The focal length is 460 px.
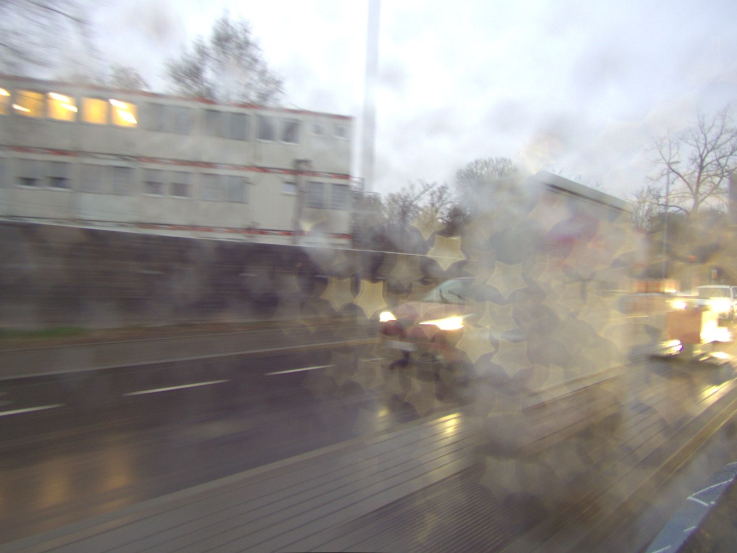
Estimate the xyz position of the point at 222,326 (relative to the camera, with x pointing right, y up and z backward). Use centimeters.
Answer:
(-347, -114, -1061)

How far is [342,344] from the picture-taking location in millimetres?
9704

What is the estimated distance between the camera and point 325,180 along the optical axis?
71.8ft

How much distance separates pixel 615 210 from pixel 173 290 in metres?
8.96

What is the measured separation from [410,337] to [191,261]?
6275mm

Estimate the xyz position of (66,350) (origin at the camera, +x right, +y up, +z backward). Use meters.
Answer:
(-5.07, -1.20, -7.34)

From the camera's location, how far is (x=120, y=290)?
963 centimetres

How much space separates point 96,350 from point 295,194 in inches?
585

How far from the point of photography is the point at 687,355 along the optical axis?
820 cm

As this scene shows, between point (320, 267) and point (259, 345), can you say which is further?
point (320, 267)

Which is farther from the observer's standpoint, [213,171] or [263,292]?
[213,171]

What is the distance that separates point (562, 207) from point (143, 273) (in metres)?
33.3

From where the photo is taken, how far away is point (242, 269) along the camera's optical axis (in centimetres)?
1172

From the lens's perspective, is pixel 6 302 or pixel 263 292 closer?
pixel 6 302

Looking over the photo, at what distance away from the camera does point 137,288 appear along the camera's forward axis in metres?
9.87

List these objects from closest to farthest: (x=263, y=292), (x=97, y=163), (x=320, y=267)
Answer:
(x=263, y=292)
(x=320, y=267)
(x=97, y=163)

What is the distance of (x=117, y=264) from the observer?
9.56 m

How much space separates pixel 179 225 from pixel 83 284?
11.4 m

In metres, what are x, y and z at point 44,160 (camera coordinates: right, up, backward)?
(-13.57, 4.68, -18.17)

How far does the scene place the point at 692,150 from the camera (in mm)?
6321

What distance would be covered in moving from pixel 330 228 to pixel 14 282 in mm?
14791

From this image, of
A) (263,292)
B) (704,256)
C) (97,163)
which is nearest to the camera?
(704,256)

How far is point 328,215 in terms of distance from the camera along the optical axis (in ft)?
72.1
